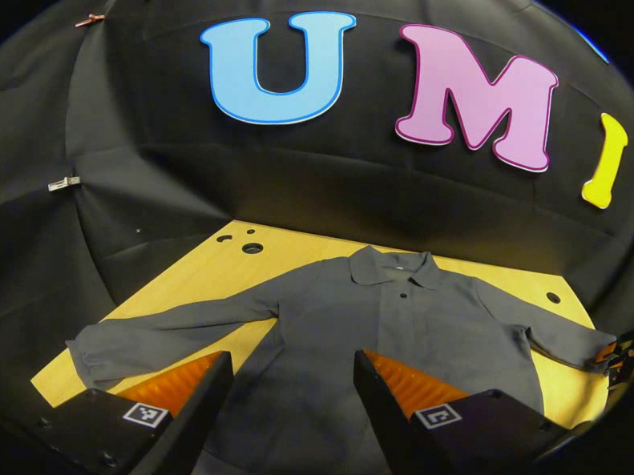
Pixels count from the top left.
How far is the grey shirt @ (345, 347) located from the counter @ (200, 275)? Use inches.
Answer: Somewhere around 13.8 inches.
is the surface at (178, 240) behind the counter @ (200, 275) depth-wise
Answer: Yes.
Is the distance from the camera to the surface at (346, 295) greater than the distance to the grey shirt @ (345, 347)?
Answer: Yes.
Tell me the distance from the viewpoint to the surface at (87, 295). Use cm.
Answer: 51.6 centimeters or so.
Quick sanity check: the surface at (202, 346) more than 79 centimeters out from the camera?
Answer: No.
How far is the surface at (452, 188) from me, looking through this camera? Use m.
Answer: It's about 0.466 meters away.
